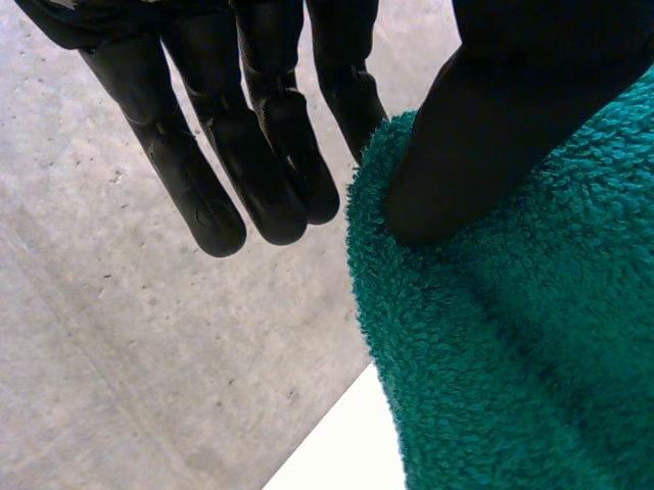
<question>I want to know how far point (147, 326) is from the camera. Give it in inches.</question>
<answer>25.1 inches</answer>
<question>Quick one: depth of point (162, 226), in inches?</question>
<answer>27.6 inches</answer>
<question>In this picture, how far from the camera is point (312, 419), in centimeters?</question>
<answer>73.9 centimeters</answer>
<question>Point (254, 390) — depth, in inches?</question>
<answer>27.5 inches</answer>
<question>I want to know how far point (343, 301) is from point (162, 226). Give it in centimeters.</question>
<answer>39.3 centimeters</answer>
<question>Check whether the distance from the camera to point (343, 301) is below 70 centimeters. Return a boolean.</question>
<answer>False</answer>
